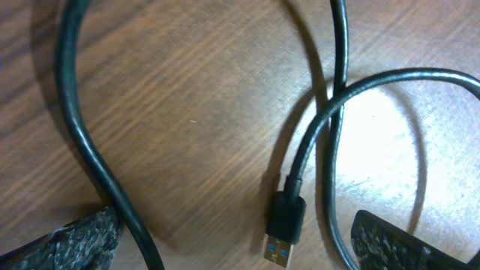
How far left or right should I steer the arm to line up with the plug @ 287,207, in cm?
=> 2.2 cm to the right, more or less.
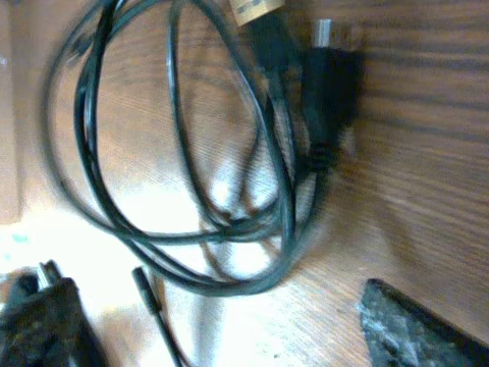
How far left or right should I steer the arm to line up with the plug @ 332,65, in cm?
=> 3.9 cm to the right, more or less.
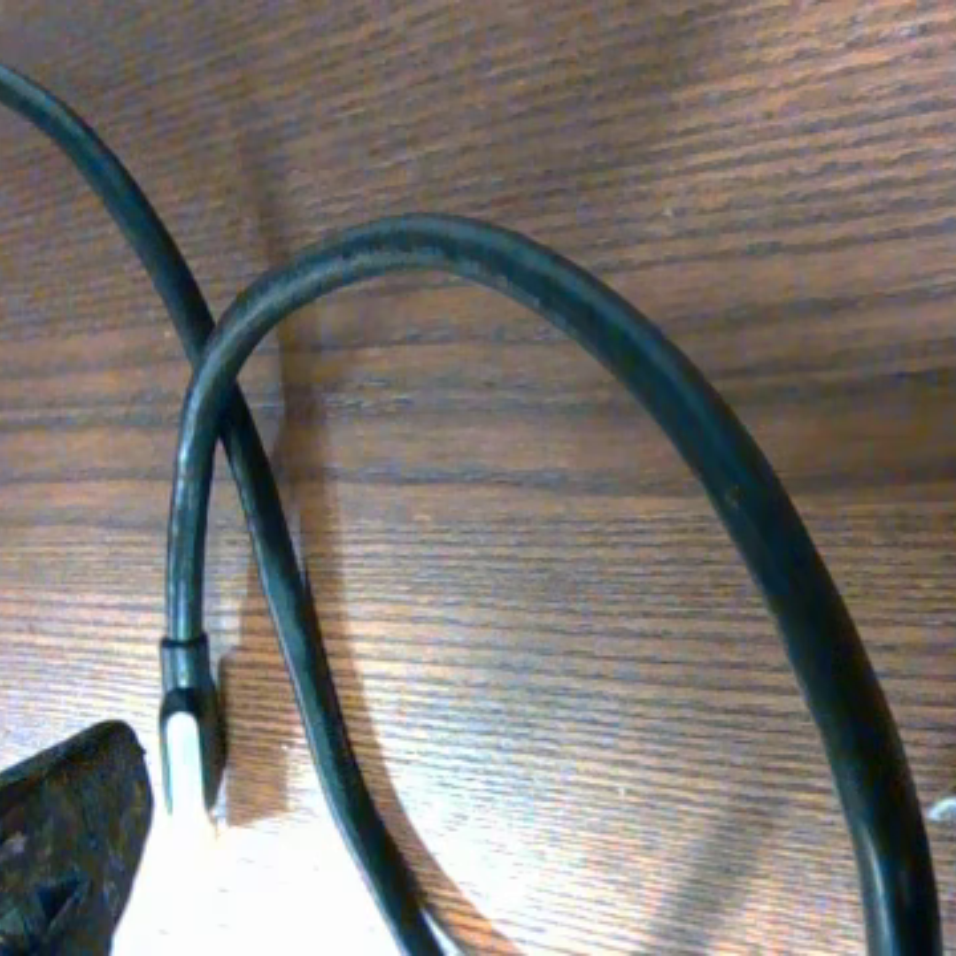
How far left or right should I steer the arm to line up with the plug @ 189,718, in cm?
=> 6.6 cm to the left, more or less.
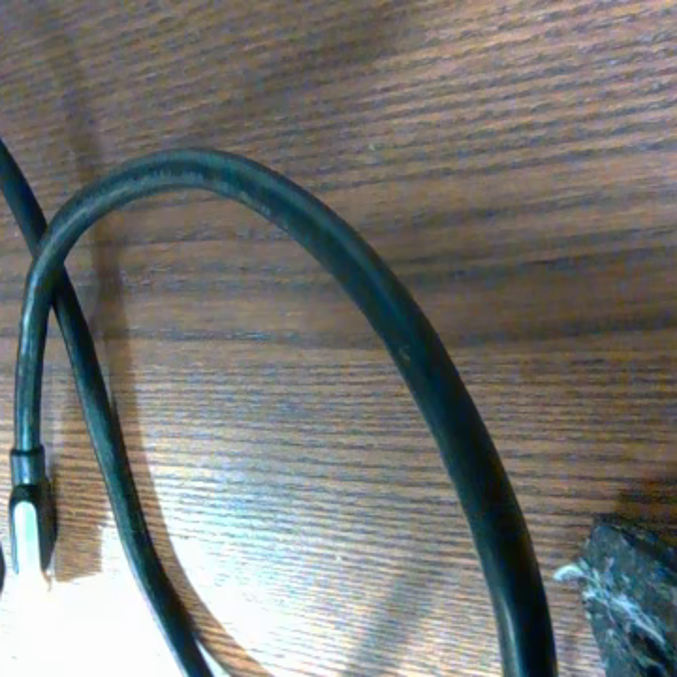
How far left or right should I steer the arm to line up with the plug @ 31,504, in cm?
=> 6.5 cm to the left, more or less.
